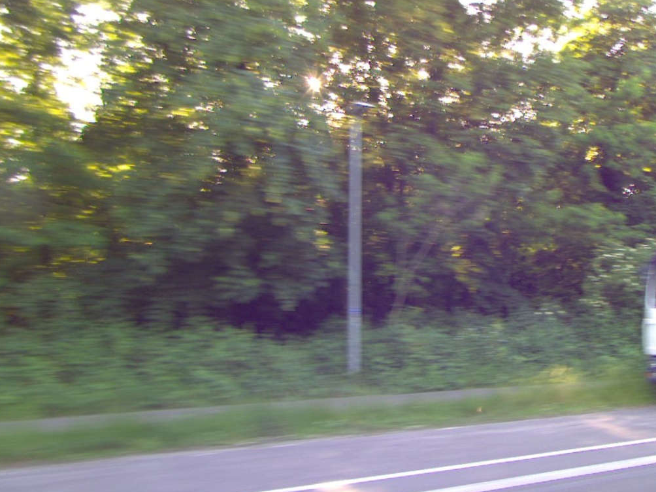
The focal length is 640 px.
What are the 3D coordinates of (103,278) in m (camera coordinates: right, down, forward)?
(-4.40, 0.65, 13.75)

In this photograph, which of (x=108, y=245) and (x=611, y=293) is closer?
(x=108, y=245)

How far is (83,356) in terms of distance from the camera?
12.0m

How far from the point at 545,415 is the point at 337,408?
2878mm

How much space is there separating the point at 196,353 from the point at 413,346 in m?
4.22

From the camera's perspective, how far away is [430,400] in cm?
920

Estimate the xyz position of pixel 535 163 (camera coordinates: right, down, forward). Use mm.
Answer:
(4823, -1860, 14604)

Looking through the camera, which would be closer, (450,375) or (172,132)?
(450,375)

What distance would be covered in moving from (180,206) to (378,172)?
214 inches

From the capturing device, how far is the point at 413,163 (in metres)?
17.7

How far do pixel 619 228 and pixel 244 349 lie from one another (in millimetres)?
12124

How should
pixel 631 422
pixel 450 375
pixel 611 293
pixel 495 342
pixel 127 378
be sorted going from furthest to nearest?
pixel 611 293, pixel 495 342, pixel 450 375, pixel 127 378, pixel 631 422

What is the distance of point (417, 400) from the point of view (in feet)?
30.2

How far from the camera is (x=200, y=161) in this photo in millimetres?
11708

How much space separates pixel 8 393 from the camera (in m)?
10.5

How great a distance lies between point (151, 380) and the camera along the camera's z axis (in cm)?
1165

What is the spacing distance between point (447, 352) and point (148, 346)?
6.07 m

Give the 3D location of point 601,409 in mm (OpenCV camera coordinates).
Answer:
(3956, 2274, 8744)

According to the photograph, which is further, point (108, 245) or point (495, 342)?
point (108, 245)

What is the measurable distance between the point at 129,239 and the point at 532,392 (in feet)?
32.3

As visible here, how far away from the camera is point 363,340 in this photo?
1361 centimetres

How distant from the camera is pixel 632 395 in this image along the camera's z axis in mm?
9802

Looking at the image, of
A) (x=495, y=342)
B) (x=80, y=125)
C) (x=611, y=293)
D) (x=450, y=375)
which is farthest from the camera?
(x=611, y=293)
